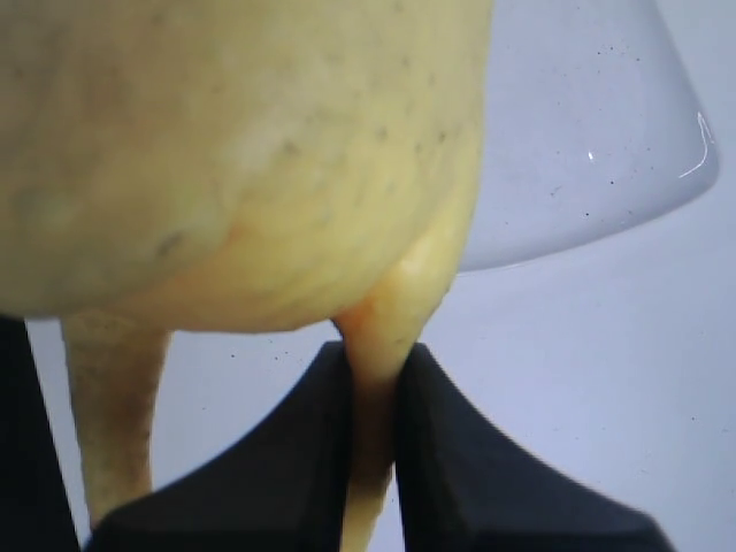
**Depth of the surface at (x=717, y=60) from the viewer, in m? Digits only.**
0.414

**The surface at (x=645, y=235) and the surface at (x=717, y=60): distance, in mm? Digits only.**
139

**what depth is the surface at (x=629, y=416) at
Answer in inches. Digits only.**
15.2

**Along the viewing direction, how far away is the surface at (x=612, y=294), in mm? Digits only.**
399

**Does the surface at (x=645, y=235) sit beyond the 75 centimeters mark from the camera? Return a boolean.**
false

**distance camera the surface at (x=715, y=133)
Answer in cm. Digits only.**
40.6

